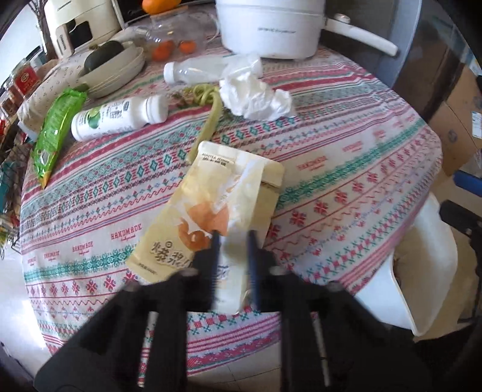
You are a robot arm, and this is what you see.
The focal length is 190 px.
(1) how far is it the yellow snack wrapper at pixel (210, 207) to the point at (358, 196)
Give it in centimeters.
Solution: About 15.4 centimeters.
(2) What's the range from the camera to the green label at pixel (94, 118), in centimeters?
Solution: About 19.0 centimeters.
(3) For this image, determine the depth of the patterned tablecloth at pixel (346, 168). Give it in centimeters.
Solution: About 18.1 centimeters.
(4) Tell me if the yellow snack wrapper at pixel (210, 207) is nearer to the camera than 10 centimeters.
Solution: No.
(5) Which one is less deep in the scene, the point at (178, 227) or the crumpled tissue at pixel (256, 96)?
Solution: The point at (178, 227).
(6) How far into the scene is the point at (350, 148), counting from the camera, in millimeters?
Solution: About 193 millimeters.
